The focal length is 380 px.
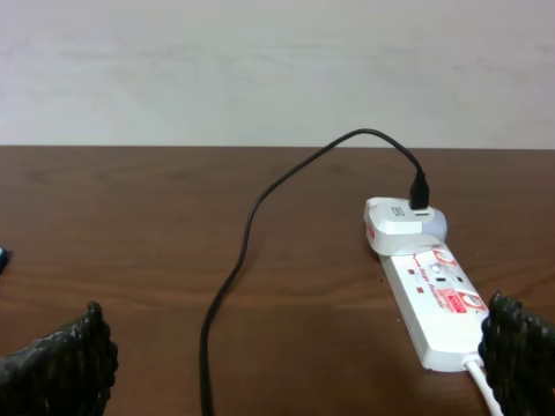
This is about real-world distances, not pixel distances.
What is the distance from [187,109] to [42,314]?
37.1 centimetres

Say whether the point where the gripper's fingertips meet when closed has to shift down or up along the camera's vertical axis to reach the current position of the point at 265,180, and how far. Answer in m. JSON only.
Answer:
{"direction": "up", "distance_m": 0.071}

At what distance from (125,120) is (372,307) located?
48.6 centimetres

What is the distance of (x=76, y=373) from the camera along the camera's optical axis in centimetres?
8.2

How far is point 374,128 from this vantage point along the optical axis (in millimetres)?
601

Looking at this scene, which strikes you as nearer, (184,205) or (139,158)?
(184,205)

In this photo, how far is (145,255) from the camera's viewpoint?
0.379 metres

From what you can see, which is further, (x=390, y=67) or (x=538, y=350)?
(x=390, y=67)

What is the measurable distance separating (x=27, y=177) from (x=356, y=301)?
0.474 meters

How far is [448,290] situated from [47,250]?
15.09 inches

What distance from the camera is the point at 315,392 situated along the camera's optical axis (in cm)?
25.5

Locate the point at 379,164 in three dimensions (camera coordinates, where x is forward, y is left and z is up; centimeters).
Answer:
(55.6, -15.3, 6.5)

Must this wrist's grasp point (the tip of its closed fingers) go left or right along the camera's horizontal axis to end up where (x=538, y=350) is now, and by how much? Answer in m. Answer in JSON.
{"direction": "right", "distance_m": 0.049}

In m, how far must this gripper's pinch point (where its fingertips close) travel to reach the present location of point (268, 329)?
0.215

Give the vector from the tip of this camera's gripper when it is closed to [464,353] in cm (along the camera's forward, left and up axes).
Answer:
(16.1, -12.7, -6.7)

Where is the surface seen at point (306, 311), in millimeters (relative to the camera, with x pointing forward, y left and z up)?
(316, -25, -87)

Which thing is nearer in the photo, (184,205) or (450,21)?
(184,205)

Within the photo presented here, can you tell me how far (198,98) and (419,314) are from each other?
45.3 centimetres

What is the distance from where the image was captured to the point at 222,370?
0.271m

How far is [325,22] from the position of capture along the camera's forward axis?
519mm

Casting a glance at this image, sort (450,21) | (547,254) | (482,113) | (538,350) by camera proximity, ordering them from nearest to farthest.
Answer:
(538,350)
(547,254)
(450,21)
(482,113)

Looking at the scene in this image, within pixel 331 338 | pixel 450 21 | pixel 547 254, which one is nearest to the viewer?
pixel 331 338

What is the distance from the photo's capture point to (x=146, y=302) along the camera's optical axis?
32.8cm

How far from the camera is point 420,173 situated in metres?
0.334

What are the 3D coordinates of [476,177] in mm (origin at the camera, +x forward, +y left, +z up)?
(529, -288, 44)

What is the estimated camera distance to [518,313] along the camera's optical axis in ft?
0.261

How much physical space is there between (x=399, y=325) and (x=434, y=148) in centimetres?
40.2
